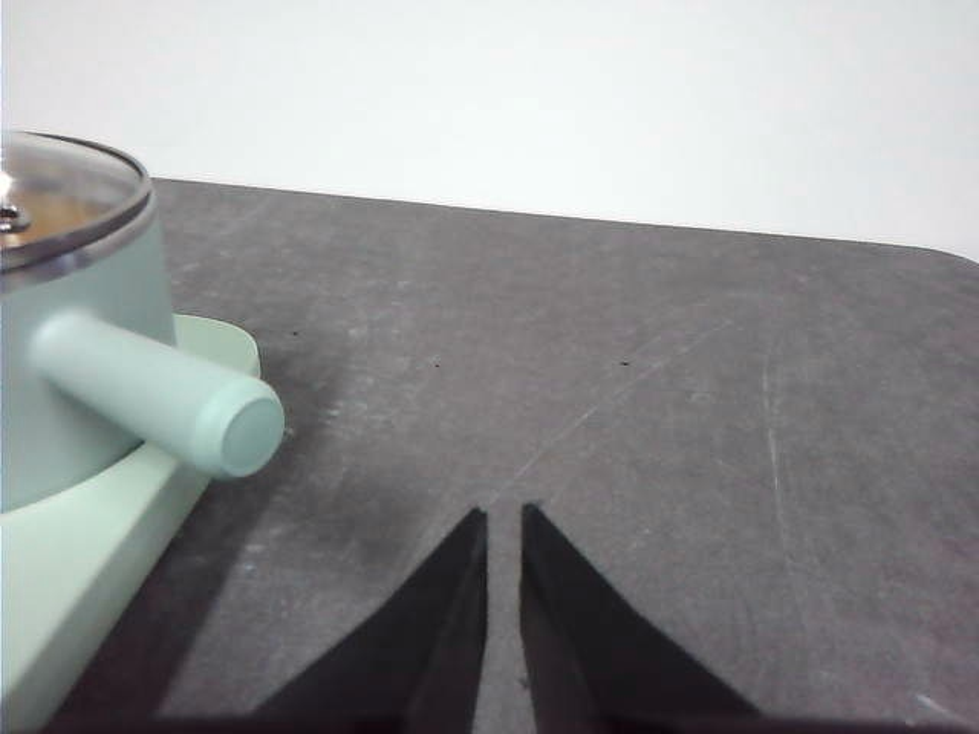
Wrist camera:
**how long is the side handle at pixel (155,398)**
Approx. 3.5 inches.

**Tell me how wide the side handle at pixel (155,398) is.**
Approx. 1.1 inches.

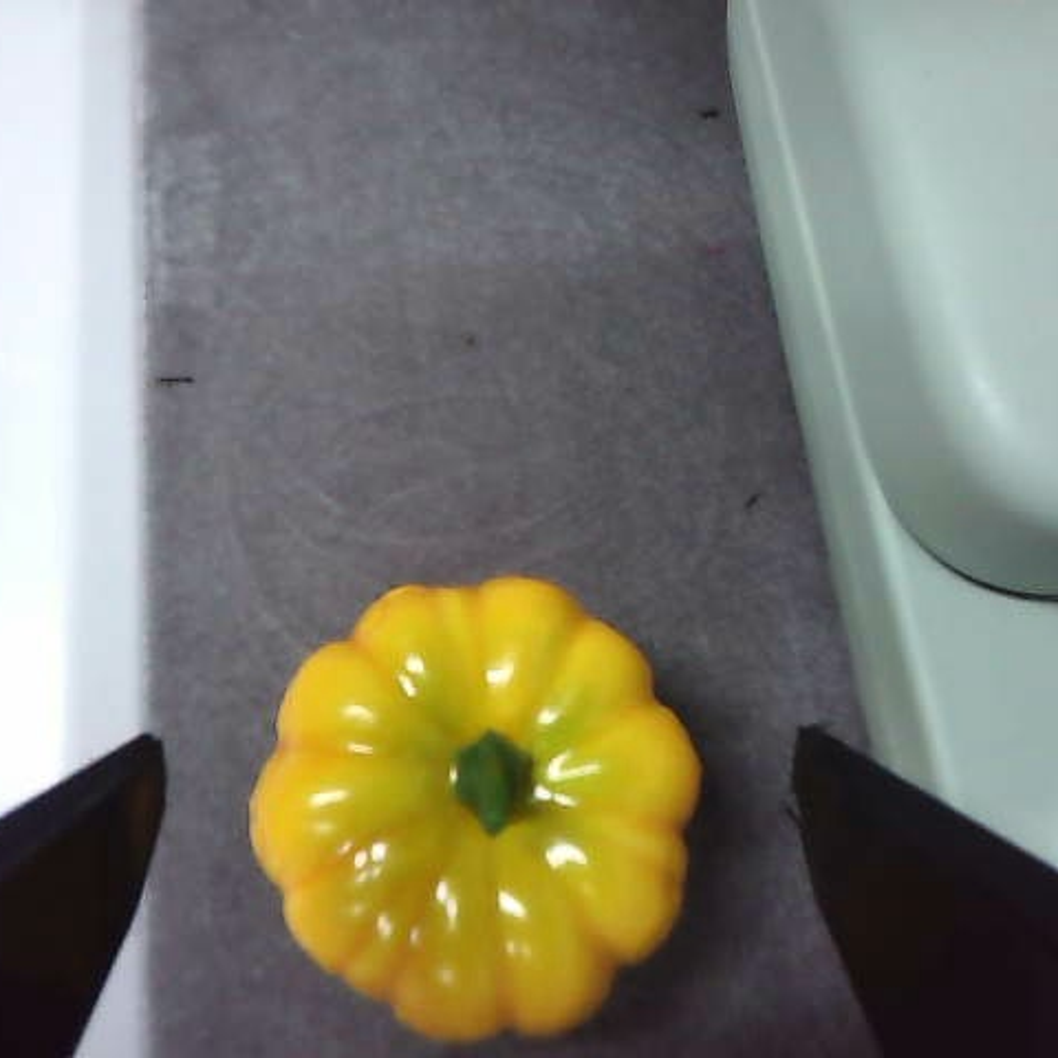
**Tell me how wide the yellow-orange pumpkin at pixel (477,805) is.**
Approx. 2.9 inches.

